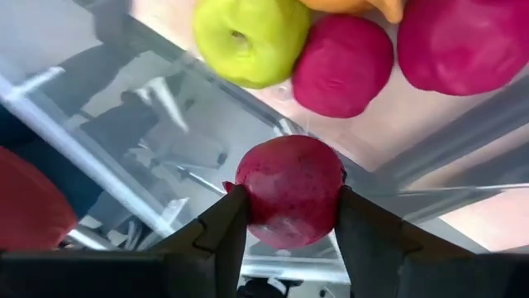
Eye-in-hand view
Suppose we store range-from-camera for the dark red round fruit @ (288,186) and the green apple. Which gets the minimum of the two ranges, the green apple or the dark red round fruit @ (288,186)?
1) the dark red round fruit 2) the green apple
1
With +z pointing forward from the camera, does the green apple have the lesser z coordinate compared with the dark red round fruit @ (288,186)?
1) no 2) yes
1
